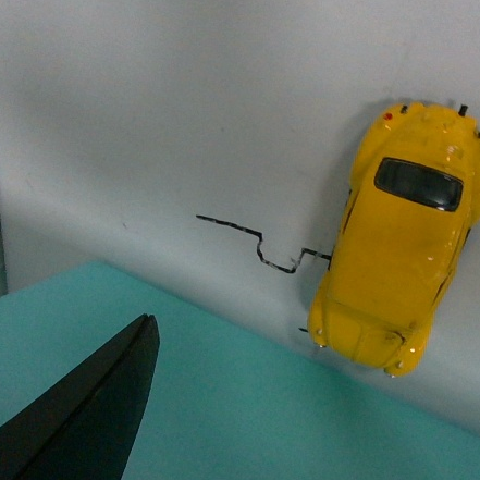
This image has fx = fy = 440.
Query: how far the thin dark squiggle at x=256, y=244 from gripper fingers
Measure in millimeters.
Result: 96
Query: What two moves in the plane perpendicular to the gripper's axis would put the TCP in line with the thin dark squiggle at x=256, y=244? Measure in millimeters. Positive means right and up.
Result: (-22, -34)
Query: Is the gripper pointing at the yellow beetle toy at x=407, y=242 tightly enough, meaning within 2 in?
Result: yes
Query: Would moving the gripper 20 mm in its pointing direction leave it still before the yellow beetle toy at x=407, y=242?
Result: yes
